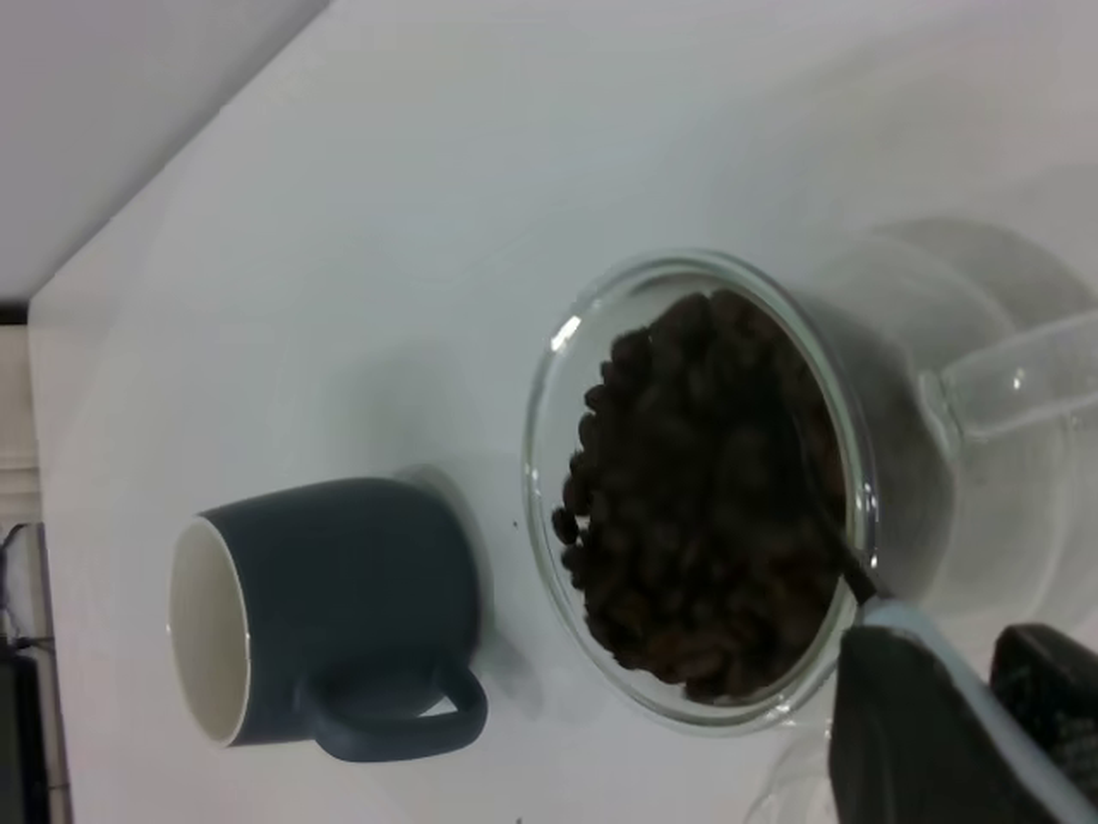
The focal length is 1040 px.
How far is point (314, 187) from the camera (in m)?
0.469
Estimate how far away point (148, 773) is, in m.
0.708
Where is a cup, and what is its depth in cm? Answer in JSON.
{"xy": [326, 599], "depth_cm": 33.8}
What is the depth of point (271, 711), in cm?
32.6
